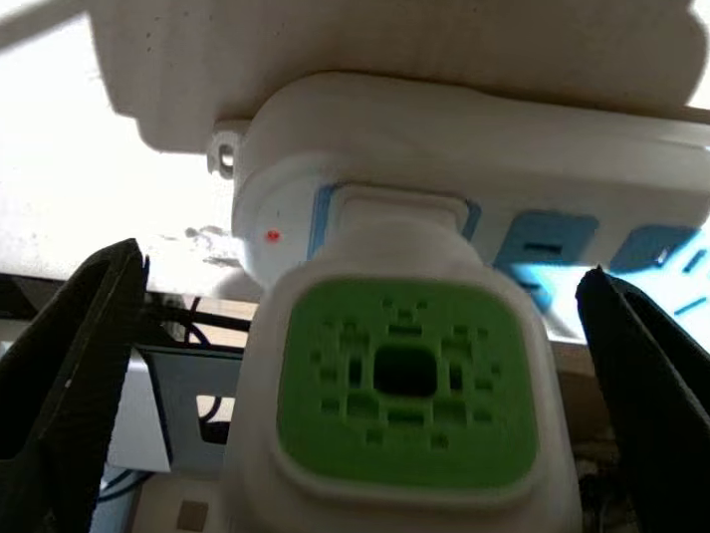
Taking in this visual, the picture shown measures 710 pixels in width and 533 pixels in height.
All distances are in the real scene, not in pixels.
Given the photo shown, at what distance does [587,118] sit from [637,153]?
1.3 cm

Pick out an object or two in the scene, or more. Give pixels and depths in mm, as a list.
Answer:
- power strip [566,177]: 125 mm

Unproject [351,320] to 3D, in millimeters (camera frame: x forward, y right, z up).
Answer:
(88, -1, -7)

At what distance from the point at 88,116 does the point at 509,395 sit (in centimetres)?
11.4

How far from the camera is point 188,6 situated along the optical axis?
0.411 ft

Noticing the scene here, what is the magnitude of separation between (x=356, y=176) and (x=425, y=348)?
0.049m

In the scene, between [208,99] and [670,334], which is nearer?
[670,334]

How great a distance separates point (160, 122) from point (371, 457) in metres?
0.101

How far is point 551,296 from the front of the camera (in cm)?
15.0

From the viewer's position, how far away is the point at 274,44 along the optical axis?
131mm

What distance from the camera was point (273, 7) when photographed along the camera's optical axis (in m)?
0.125

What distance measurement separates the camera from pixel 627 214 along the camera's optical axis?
130 mm

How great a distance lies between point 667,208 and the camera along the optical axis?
5.10 inches

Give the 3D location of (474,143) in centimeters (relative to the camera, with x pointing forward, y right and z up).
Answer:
(12.6, 2.3, 2.3)

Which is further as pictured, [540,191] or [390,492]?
[540,191]

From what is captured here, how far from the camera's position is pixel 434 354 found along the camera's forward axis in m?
0.085

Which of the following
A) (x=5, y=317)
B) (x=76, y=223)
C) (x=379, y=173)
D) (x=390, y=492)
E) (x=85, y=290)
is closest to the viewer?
(x=390, y=492)

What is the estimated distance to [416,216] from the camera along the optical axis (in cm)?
12.6
